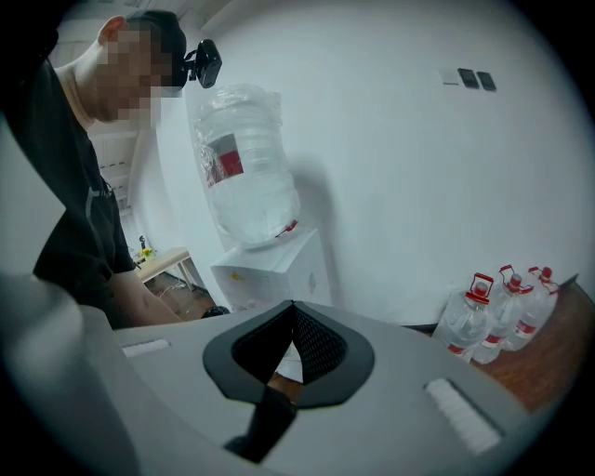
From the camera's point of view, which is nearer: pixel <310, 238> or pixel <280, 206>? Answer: Looks like pixel <280, 206>.
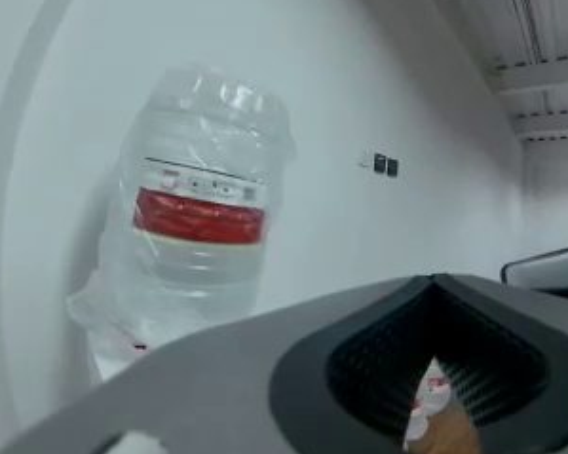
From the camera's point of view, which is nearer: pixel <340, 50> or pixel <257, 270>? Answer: Looks like pixel <257, 270>.
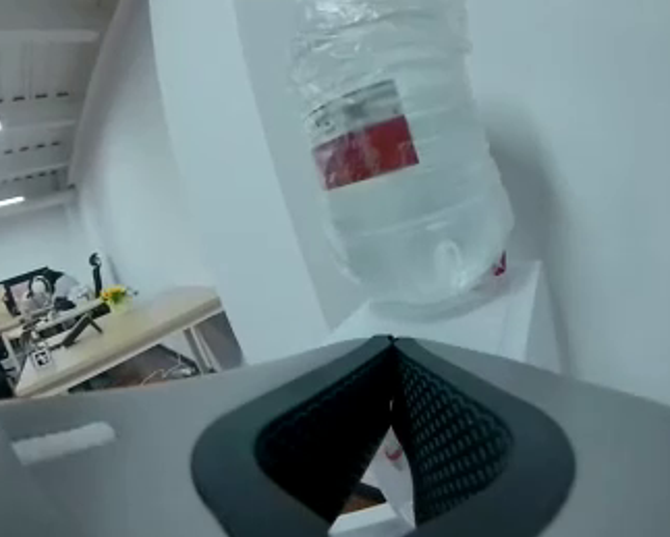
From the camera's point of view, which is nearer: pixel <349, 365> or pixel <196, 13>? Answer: Looks like pixel <349, 365>.
